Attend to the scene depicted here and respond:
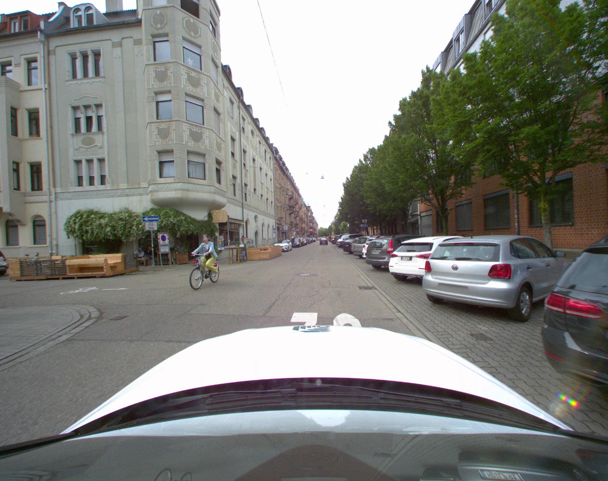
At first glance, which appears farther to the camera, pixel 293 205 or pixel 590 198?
pixel 293 205

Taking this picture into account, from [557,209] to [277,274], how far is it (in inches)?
577

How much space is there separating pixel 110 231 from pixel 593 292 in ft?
61.3

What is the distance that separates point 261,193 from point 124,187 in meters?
16.4

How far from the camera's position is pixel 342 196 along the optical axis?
40753 millimetres

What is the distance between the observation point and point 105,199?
50.5ft

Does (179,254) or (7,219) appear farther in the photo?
(7,219)

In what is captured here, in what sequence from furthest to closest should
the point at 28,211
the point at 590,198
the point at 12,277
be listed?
the point at 28,211
the point at 12,277
the point at 590,198

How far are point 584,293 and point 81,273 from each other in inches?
642

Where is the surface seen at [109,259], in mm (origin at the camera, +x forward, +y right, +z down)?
(12054, -10519, 1082)

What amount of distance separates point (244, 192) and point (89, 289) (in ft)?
56.3

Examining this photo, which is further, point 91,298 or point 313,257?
point 313,257

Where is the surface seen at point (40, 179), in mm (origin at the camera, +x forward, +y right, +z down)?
(16646, -19609, -4325)

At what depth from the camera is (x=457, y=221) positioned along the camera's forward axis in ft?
66.9

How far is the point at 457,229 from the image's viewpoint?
2045cm

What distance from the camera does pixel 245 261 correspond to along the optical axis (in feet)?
51.5

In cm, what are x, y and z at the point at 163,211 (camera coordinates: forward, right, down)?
(1420, -902, -174)

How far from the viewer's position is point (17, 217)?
15385 millimetres

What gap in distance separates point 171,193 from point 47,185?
952 cm

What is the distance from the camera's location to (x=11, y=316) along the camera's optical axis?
489 centimetres

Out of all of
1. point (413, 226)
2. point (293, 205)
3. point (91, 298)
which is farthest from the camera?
point (293, 205)

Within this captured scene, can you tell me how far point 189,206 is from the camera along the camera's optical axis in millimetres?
14943

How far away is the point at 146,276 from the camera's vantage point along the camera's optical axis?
1098 cm
